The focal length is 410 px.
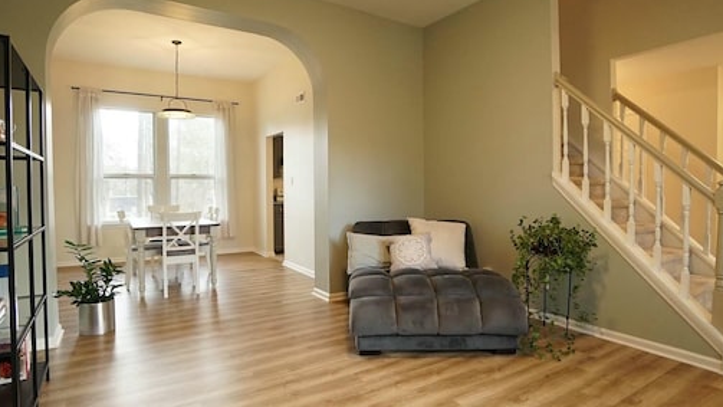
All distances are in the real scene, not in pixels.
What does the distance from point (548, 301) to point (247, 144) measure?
5.35 metres

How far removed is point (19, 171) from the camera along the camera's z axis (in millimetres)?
2730

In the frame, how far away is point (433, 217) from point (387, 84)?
1553mm

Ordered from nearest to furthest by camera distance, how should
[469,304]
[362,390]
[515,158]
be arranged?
1. [362,390]
2. [469,304]
3. [515,158]

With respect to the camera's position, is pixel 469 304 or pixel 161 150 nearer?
pixel 469 304

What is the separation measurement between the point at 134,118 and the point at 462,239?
17.3 feet

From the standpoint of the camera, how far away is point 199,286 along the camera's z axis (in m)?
4.45

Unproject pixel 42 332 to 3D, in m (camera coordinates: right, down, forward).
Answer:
(-2.23, 0.90, 2.90)

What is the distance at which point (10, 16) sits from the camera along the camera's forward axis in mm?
2691

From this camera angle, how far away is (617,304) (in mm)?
2915

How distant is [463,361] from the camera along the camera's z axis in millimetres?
2598

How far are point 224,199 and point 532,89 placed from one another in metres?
5.05

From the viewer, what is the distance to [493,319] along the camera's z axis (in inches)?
103

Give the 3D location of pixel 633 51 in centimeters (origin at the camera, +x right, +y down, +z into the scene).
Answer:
(251, -141, 367)

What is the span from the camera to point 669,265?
10.3ft

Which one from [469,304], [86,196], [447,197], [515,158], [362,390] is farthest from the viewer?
[86,196]

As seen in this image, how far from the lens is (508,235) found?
3.69 m

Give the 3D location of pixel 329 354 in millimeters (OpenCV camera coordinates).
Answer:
(-208, 1007, 2741)

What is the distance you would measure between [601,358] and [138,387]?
2.82 meters

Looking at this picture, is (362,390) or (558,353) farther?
(558,353)

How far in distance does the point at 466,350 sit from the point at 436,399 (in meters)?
0.64

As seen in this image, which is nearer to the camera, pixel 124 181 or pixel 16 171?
pixel 16 171

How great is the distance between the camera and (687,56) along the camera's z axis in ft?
12.5
